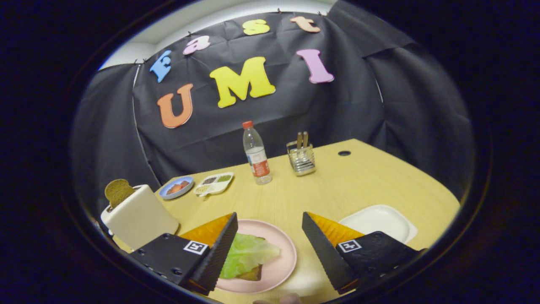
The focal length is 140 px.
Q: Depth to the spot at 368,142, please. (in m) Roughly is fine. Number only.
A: 0.77
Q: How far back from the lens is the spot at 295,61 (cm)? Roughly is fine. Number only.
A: 64
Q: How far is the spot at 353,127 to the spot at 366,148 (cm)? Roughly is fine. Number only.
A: 33
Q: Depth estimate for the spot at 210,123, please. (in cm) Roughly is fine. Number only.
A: 75
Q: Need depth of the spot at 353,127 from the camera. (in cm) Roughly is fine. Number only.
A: 76
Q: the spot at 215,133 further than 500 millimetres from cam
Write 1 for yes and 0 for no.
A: 1
